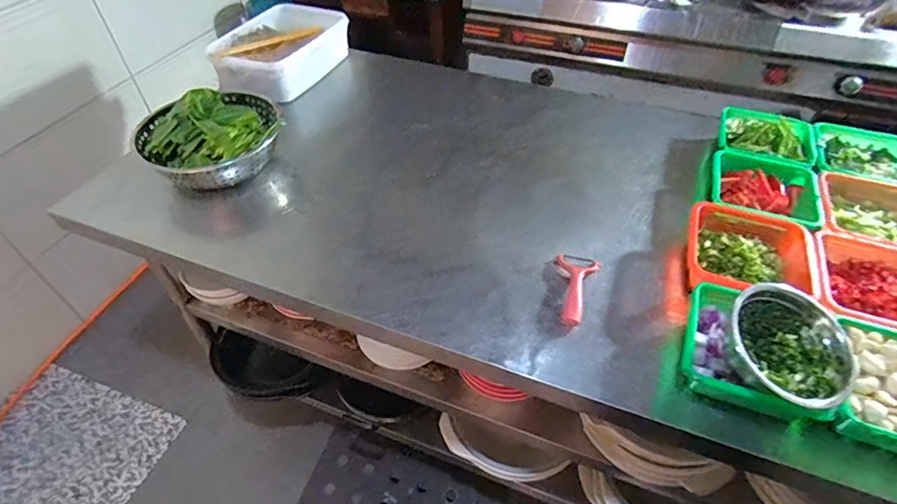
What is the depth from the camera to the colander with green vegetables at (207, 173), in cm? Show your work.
Edges: (132, 143), (280, 126)
True size parallel to the image plane ≈ 29.2 cm
Size in the image = √((280 - 132)² + (143 - 126)²) = 149 px
Focal length ≈ 490 px
Depth = focal length × true size / size in the image = 490 × 29.2 / 149 = 96.0 cm
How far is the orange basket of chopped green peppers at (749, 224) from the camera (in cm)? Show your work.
Edges: (686, 245), (815, 253)
True size parallel to the image plane ≈ 20.6 cm
Size in the image = √((815 - 686)² + (253 - 245)²) = 129 px
Depth = focal length × true size / size in the image = 490 × 20.6 / 129 = 78.2 cm
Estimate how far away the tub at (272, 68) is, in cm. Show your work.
Edges: (219, 89), (347, 17)
True size parallel to the image plane ≈ 37.0 cm
Size in the image = √((347 - 219)² + (89 - 17)²) = 147 px
Depth = focal length × true size / size in the image = 490 × 37.0 / 147 = 123.3 cm
